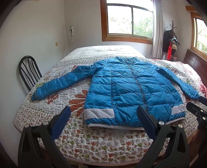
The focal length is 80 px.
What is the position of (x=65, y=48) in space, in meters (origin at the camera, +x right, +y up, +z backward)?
(-1.010, 0.966, -1.750)

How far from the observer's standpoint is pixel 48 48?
3.717 feet

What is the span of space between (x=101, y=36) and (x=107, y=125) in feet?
6.770

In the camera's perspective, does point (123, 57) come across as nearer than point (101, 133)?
No

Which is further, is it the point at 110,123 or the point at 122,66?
the point at 122,66

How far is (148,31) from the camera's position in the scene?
1.655 meters

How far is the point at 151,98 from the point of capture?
264 millimetres

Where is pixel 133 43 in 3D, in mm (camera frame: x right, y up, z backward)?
(793, 1116, -1829)

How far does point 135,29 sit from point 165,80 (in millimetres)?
2075

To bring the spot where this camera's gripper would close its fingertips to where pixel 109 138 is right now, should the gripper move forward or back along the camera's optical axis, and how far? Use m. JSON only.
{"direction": "forward", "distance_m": 0.063}

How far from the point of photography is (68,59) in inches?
32.75

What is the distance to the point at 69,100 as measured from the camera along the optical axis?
324 millimetres

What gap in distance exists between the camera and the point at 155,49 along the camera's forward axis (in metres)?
1.717

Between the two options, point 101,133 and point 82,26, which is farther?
point 82,26

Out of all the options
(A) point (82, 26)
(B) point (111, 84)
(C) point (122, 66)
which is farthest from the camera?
(A) point (82, 26)

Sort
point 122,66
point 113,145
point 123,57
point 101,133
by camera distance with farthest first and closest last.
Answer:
point 123,57, point 122,66, point 101,133, point 113,145

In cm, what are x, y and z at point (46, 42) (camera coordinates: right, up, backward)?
(-107.0, 80.8, -103.4)

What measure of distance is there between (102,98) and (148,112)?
175 millimetres

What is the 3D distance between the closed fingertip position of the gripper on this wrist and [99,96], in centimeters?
17.2

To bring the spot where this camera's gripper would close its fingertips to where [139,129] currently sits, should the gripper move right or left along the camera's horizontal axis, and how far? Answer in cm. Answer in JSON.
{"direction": "right", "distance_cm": 10.7}

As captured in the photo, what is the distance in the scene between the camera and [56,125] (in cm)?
6.7

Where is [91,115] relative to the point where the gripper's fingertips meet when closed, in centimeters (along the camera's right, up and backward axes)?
(-3.8, -6.0, -10.2)

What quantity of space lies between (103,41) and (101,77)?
1.808 meters

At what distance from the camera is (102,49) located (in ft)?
3.372

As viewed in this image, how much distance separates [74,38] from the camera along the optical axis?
1702 mm

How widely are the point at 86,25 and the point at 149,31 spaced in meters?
1.771

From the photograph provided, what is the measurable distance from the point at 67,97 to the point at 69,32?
6.651ft
